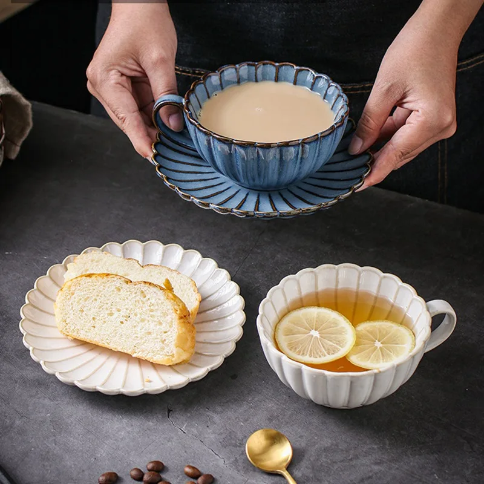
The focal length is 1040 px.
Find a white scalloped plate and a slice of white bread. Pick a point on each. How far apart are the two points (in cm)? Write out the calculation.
White scalloped plate: at (123, 365), depth ≈ 71.7 cm
Slice of white bread: at (126, 317), depth ≈ 72.8 cm
Gap across the image ≈ 3.2 cm
Depth gap = 72.8 - 71.7 = 1.1 cm
Straight-line distance = sqrt(gap across the image^2 + depth gap^2) = sqrt(3.2^2 + 1.1^2) = 3.4 cm
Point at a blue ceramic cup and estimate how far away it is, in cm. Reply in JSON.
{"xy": [255, 153], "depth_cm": 70.9}
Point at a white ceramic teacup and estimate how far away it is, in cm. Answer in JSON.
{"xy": [349, 382], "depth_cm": 65.2}
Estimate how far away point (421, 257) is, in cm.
81.2
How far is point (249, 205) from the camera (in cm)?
73.8
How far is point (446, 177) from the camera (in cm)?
96.6
